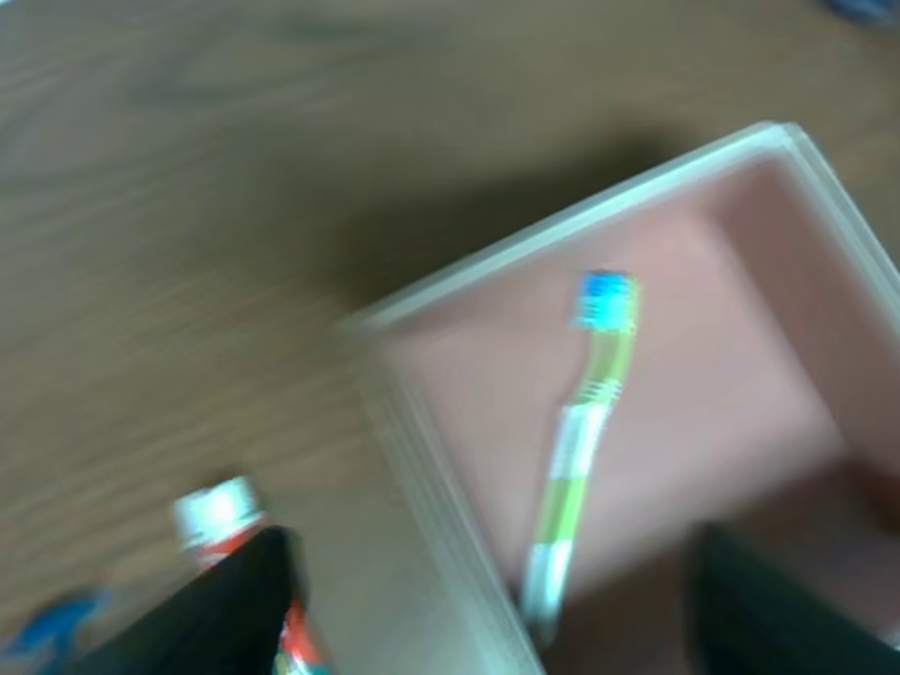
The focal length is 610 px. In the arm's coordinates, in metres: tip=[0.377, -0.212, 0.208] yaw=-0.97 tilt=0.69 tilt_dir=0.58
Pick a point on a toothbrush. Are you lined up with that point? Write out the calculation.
Toothbrush: at (608, 312)
Where the gripper would land, going straight down: (467, 504)
Gap right in the image ≈ 0.074 m
Gap up in the image ≈ 0.099 m
Image right, in the arm's axes = (cos(yaw), sin(yaw)) = (cos(-0.97), sin(-0.97)) = (0.565, -0.825)
Image up, in the arm's axes = (-sin(yaw), cos(yaw)) = (0.825, 0.565)
Move = gap right × image right + gap up × image up = 0.074 × (0.565, -0.825) + 0.099 × (0.825, 0.565) = (0.123, -0.005) m
Goal = tip + move = (0.377, -0.212) + (0.123, -0.005) = (0.500, -0.217) m
Distance to move = √(0.123² + (-0.005)²) = 0.123 m
Lined up (within 0.02 m)? 0.123 ≥ 0.02, so no
